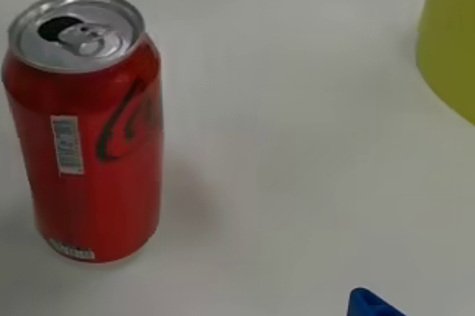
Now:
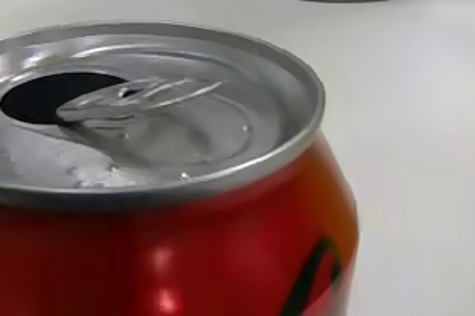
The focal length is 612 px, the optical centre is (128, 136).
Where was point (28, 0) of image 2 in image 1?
out of view
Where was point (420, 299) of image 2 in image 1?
[246, 127]
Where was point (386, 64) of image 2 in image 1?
out of view
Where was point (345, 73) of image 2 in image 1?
out of view
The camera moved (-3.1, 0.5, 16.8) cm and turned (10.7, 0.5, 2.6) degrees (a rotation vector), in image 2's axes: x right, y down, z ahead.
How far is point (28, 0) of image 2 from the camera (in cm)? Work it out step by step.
Match in image 1: out of view, so can't triangulate
Estimated depth ≈ 47.3 cm
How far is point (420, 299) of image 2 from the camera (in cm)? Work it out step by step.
Match in image 1: (246, 127)
Lens distortion: small
Without the rotation = (246, 127) rotated by (-10.7, -0.5, -2.6) degrees = (244, 237)
Disparity in x = 244 - 420 = -176 px
Pixels from centre = 244 - 128 = 116 px
Depth = (focal length × move right - pixels from centre × move ahead) / disparity = (612 × (-3.1) - 116 × 16.8) / (-176) = (-1897.2 - 1948.8) / (-176) = -3846 / (-176) = 21.9 cm
